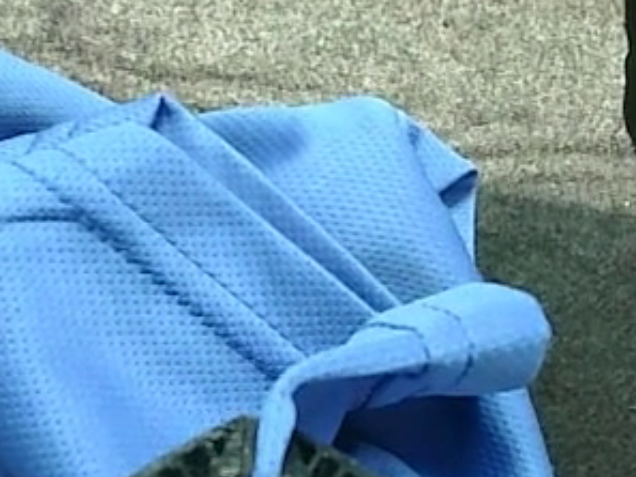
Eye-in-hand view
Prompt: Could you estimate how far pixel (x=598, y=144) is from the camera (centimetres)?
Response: around 23.0 cm

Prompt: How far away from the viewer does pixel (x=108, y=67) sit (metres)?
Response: around 0.225 m

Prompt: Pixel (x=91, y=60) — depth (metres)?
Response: around 0.225 m

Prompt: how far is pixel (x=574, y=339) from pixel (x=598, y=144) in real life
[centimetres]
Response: around 4.6 cm

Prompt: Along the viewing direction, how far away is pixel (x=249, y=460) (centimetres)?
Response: around 12.8 cm

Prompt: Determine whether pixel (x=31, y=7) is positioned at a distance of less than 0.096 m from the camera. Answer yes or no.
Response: no

